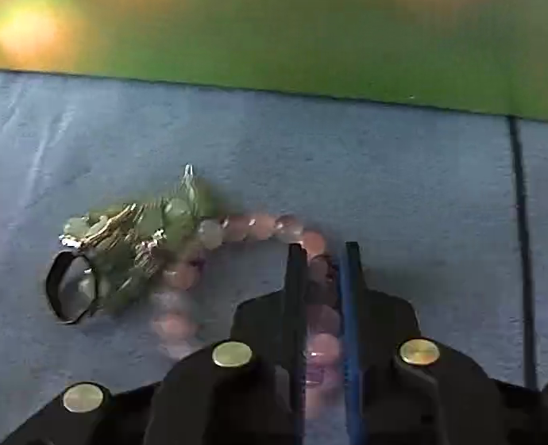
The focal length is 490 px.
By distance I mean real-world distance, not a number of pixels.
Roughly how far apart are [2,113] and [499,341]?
20.1cm

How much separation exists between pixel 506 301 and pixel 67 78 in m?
0.182

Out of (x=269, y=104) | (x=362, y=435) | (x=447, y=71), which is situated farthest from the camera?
(x=269, y=104)

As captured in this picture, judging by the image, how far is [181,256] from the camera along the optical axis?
14.2 cm

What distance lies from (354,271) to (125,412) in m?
0.059

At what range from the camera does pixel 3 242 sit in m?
0.152

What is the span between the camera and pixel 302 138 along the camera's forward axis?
0.159 meters

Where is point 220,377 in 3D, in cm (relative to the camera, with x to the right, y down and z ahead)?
(-0.9, 2.6, 7.9)

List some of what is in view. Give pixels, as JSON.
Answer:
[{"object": "green-charm bracelet", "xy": [174, 247]}]

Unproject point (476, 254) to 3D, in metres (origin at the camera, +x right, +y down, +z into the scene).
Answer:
(0.058, 0.011, 0.133)

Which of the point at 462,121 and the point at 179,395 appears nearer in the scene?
the point at 179,395

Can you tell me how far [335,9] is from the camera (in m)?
0.128

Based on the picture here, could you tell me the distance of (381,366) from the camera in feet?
0.270

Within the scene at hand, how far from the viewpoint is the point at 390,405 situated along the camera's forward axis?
7.5 centimetres

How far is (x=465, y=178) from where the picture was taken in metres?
0.144

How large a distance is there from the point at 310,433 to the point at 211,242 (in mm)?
62

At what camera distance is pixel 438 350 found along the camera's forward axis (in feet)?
0.263
